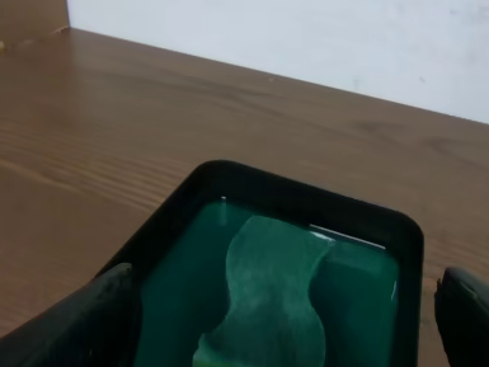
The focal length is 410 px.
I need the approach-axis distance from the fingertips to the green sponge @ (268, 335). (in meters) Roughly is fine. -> Depth-wise, along the approach, the green sponge @ (268, 335) lies in front of the fingers by 0.09 meters.
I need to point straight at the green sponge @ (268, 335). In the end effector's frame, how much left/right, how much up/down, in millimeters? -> The sideways and vertical offset from the gripper's axis to the green sponge @ (268, 335) is 12 millimeters to the left and 130 millimeters down.
